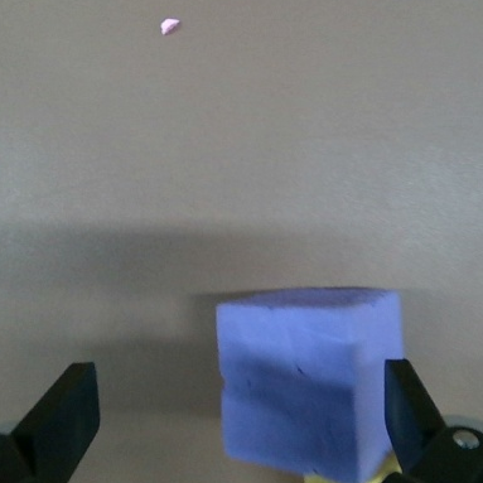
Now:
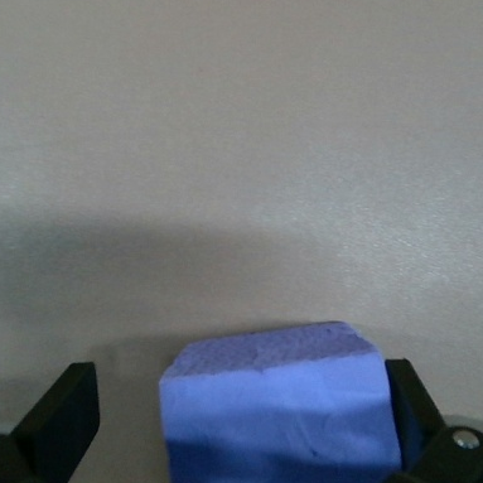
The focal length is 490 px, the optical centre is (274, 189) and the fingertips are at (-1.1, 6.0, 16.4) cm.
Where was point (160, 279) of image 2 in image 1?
[207, 265]
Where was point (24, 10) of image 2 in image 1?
[85, 80]
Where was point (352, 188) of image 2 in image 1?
[340, 183]
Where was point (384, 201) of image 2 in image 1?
[365, 190]
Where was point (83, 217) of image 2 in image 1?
[146, 226]
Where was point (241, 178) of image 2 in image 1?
[256, 185]
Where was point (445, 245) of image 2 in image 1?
[416, 218]
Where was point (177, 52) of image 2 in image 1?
[199, 96]
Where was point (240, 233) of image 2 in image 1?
[260, 226]
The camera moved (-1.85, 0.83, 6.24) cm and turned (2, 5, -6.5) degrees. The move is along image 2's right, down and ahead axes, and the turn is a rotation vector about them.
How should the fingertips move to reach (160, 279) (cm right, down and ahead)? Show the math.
Match in image 1: (207, 265)
Lens distortion: small
Without the rotation = (207, 265) rotated by (-2, -5, 6.5) degrees = (153, 273)
Parallax in x = 153 - 160 = -7 px, too small to triangulate
Estimated depth: about 18.1 cm
Right of the camera = (x - centre x) * depth / focal length = (160 - 274) * 18.1 / 490 = -4.2 cm
Down from the camera = (y - centre y) * depth / focal length = (279 - 189) * 18.1 / 490 = 3.3 cm
Offset = (right, down, depth) - fingertips = (-4.2, 3.3, 18.1) - (-1.1, 6.0, 16.4) = (-3.1, -2.7, 1.7) cm
Is that point where the fingertips would close? no
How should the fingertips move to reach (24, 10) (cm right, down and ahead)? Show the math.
Match in image 1: (85, 80)
Lens distortion: small
Without the rotation = (85, 80) rotated by (-2, -5, 6.5) degrees = (49, 70)
Parallax in y = 70 - 10 = 60 px
Pixels from centre = 70 - 189 = -119 px
Depth = (focal length * move down - pixels from centre * move ahead) / parallax = (490 * 0.83 - (-119) * 6.24) / 60 = (406.7 - (-742.56)) / 60 = 1149.26 / 60 = 19.2 cm
Right of the camera = (x - centre x) * depth / focal length = (24 - 274) * 19.2 / 490 = -9.8 cm
Down from the camera = (y - centre y) * depth / focal length = (10 - 189) * 19.2 / 490 = -7.0 cm
Offset = (right, down, depth) - fingertips = (-9.8, -7.0, 19.2) - (-1.1, 6.0, 16.4) = (-8.7, -13.0, 2.8) cm
Is that point where the fingertips would close? no
